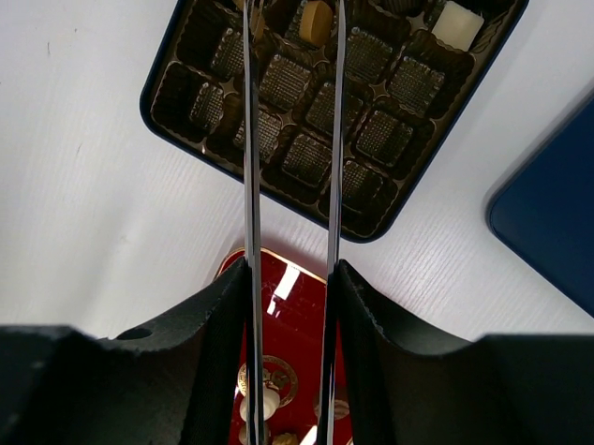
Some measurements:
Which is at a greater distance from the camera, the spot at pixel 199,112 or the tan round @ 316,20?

spot at pixel 199,112

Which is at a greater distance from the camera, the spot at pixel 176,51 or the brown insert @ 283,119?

brown insert @ 283,119

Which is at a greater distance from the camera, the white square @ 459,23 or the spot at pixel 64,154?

spot at pixel 64,154

